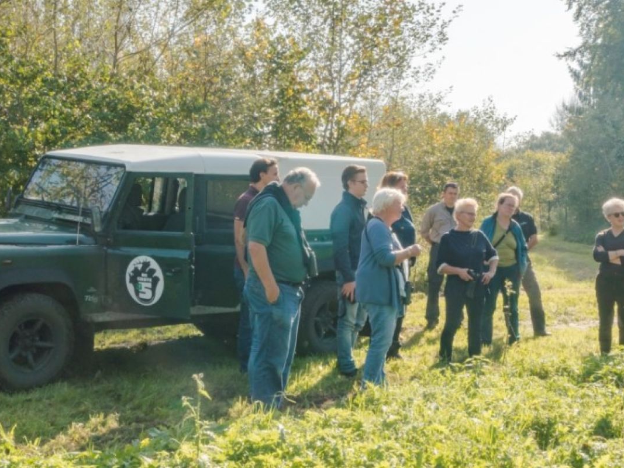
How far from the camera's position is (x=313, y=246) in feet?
30.1

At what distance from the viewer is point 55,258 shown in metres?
7.39

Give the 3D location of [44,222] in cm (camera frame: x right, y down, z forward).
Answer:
(-245, -11, 817)

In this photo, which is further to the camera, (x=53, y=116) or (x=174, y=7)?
(x=174, y=7)

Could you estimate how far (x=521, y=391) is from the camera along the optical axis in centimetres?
654

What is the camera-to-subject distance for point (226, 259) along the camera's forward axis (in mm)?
8251

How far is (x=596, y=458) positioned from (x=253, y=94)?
1030 centimetres

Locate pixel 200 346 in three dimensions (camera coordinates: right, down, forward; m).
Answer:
(-1.18, 1.20, 9.49)

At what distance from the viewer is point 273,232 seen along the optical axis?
6375 mm

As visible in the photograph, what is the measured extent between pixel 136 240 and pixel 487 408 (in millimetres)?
3468

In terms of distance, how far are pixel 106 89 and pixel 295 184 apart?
609 cm

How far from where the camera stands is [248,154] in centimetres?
890

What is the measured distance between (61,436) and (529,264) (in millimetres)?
6160

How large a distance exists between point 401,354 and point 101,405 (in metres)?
3.19

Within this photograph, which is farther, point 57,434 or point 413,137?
point 413,137

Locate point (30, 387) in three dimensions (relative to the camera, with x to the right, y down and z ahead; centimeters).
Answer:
(-227, 124, 717)

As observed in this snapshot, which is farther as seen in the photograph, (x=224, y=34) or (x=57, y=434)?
(x=224, y=34)

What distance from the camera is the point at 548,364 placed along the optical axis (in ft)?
25.6

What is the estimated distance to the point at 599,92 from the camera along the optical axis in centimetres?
3508

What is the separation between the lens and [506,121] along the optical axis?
28.0 meters

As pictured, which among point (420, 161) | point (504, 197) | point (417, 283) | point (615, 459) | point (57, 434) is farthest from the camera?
point (420, 161)

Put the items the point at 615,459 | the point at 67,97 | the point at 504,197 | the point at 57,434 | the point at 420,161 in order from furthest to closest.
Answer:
the point at 420,161
the point at 67,97
the point at 504,197
the point at 57,434
the point at 615,459

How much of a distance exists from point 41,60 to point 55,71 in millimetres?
556
